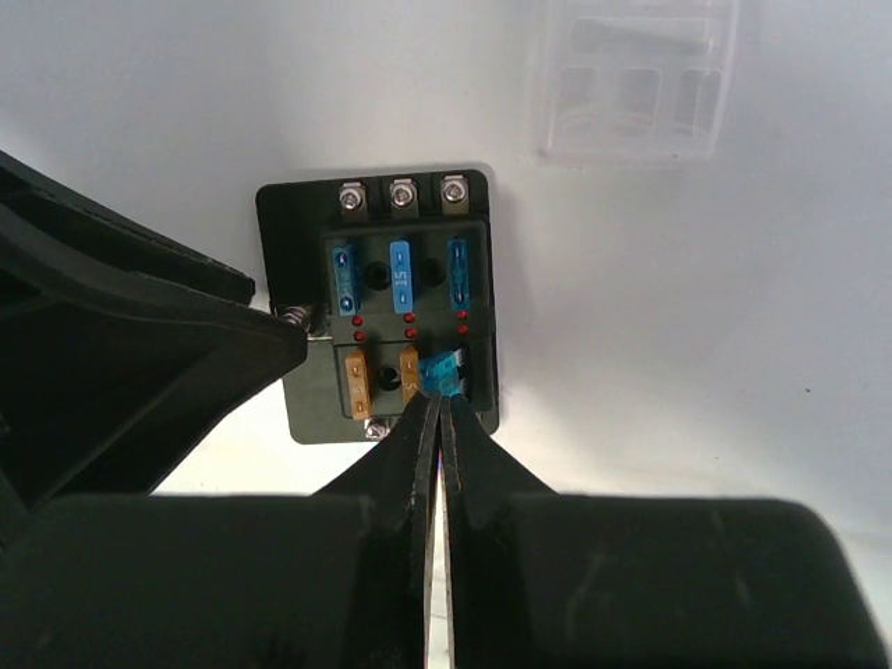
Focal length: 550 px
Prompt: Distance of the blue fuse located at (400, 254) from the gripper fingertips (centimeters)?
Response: 4.3 cm.

